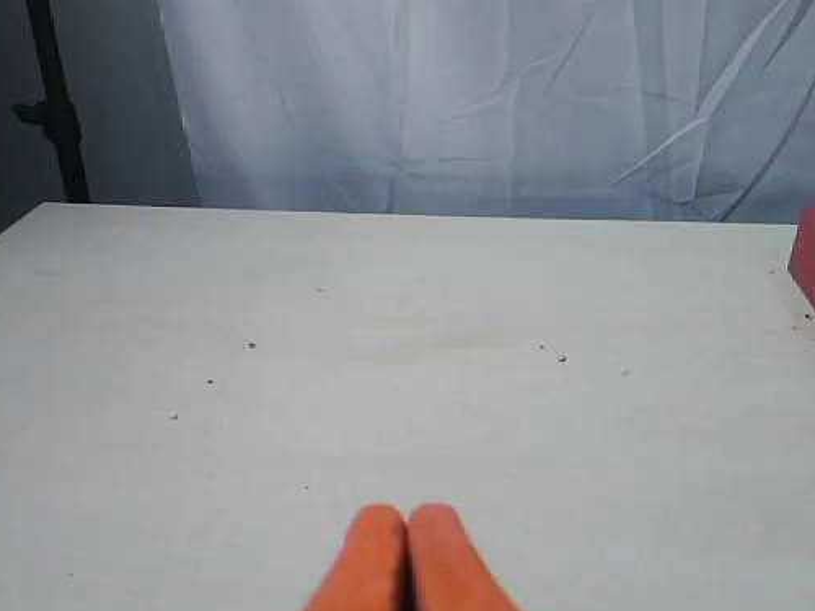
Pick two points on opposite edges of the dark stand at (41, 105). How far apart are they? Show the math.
Actual size ≈ 4.9 cm
Edge pixels: (13, 112), (68, 99)
Apparent size = √((68 - 13)² + (112 - 99)²) = 57 px
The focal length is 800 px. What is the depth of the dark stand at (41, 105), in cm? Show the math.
Distance from the camera = focal length × actual size / apparent size = 800 × 4.9 / 57 = 68.8 cm
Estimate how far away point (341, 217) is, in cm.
69.7
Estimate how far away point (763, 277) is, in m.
0.58
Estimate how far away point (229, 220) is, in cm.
69.6
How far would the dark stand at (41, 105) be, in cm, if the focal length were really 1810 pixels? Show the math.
Distance from the camera = focal length × actual size / apparent size = 1810 × 4.9 / 57 = 155.6 cm
